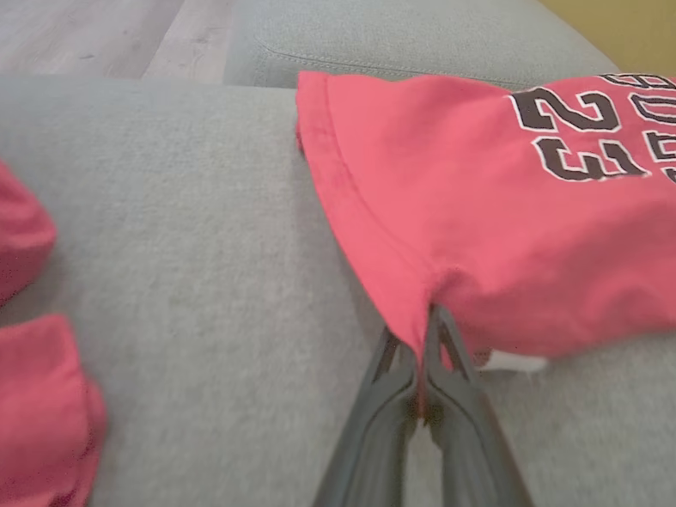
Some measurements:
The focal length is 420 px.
<question>What is the distance between the camera and the spot at (x=625, y=206)?</question>
<answer>162 millimeters.</answer>
<question>Estimate the camera's range to the spot at (x=234, y=235).</question>
<answer>190 millimeters.</answer>
<question>So how far is the spot at (x=625, y=206) from the spot at (x=610, y=174)?</question>
<answer>80 millimeters.</answer>
<question>Could you estimate how far the spot at (x=490, y=149) is from the camera?</question>
<answer>227 millimeters.</answer>
<question>Estimate how far from the lens the spot at (x=610, y=174) is.</question>
<answer>226 millimeters.</answer>
<question>ok so the spot at (x=441, y=235) and the spot at (x=78, y=17), which one is further away from the camera in this shot</question>
<answer>The spot at (x=78, y=17).</answer>
<question>Let me know the depth of the spot at (x=287, y=351).</question>
<answer>149 millimeters.</answer>
